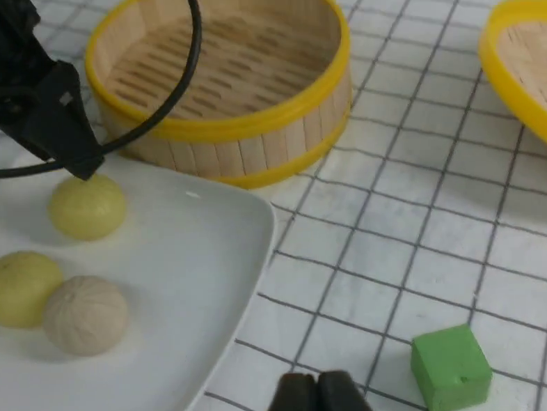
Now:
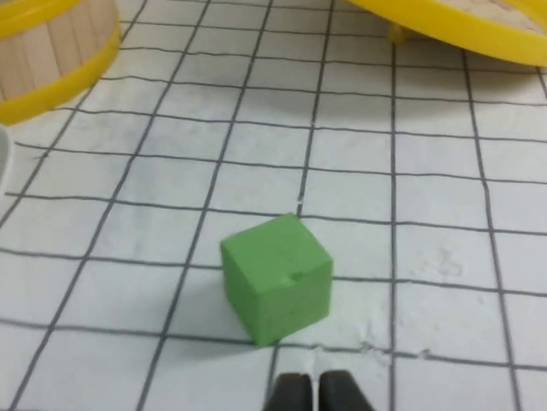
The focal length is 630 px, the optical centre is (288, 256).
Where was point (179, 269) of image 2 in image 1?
[379, 337]
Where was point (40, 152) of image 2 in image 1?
[289, 215]
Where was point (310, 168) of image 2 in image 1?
[488, 264]
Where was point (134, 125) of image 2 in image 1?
[355, 199]
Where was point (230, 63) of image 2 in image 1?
[436, 143]
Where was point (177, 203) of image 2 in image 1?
[382, 278]
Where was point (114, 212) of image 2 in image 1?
[337, 278]
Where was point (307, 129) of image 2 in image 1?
[491, 223]
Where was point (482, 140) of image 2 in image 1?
out of view
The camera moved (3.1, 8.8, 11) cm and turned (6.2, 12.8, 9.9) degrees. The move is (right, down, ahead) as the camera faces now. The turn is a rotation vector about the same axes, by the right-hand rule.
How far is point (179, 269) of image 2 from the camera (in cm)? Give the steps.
In image 1: (379, 337)
Lens distortion: small
With the camera's turn undone = (379, 337) rotated by (-6.2, -12.8, -9.9) degrees = (257, 401)
Shift in y = 401 - 269 = 132 px
Pixels from centre = 401 - 256 = 145 px
Depth = (focal length · move down - pixels from centre · move ahead) / shift = (630 · 8.8 - 145 · 11) / 132 = (5544 - 1595) / 132 = 3949 / 132 = 29.9 cm
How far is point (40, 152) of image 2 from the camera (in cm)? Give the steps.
In image 1: (289, 215)
Lens distortion: small
With the camera's turn undone = (289, 215) rotated by (-6.2, -12.8, -9.9) degrees = (145, 296)
Shift in y = 296 - 152 = 144 px
Pixels from centre = 296 - 256 = 40 px
Depth = (focal length · move down - pixels from centre · move ahead) / shift = (630 · 8.8 - 40 · 11) / 144 = (5544 - 440) / 144 = 5104 / 144 = 35.4 cm
